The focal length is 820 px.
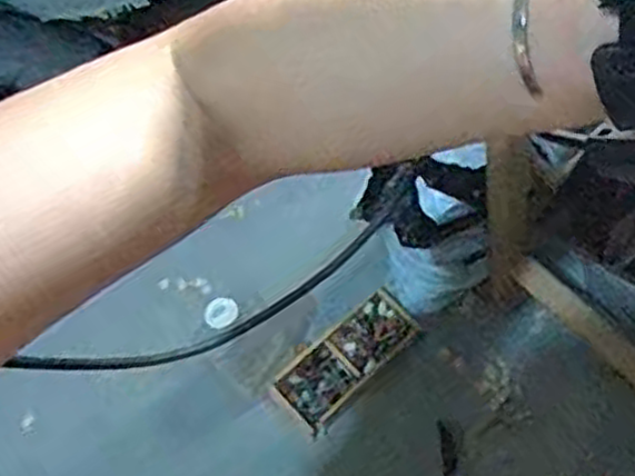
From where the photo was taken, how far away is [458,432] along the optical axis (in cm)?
93.7

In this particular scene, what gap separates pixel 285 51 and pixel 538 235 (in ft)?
1.881

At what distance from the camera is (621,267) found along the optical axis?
0.775 metres

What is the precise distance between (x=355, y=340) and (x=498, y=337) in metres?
0.166

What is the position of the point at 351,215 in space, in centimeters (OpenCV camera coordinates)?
(3.8, -2.2, 81.9)

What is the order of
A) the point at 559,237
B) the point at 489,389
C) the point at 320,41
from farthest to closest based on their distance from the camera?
the point at 489,389 > the point at 559,237 > the point at 320,41

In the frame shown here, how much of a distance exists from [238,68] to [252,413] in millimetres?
761

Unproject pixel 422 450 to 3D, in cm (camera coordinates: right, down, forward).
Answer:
(12.3, 24.0, 94.3)

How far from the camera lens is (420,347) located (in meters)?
0.945

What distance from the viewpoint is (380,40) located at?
0.252 metres

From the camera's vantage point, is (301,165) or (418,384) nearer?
(301,165)

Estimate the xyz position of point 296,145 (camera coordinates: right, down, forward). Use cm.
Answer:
(-0.5, -3.0, 27.3)

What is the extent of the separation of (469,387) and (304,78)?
733 mm

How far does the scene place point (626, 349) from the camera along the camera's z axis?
32.78 inches

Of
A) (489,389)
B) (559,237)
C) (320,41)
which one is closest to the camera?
(320,41)

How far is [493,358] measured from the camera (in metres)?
0.935

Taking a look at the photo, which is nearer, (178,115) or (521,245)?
(178,115)

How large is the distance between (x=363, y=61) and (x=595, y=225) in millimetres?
558

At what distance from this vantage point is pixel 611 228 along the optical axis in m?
0.752

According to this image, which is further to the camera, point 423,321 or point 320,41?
point 423,321

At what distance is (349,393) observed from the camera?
3.111ft

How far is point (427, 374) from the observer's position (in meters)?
0.942

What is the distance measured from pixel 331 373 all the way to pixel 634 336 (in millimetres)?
341
